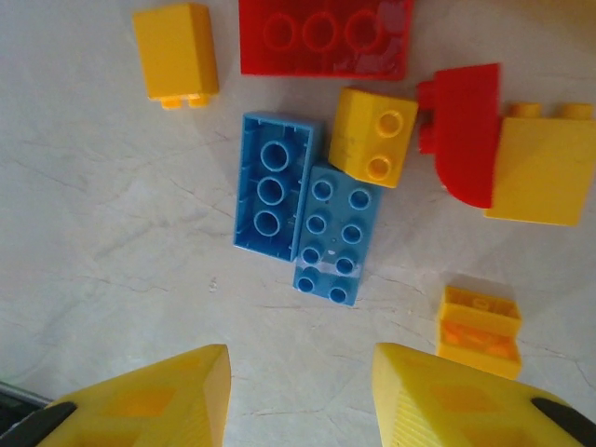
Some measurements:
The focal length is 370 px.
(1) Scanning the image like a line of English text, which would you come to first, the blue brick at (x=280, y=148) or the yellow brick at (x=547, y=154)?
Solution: The blue brick
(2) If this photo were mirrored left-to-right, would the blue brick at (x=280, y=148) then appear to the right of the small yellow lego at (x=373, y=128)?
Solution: Yes
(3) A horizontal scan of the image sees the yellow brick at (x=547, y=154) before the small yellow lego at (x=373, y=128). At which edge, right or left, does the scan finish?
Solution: Left
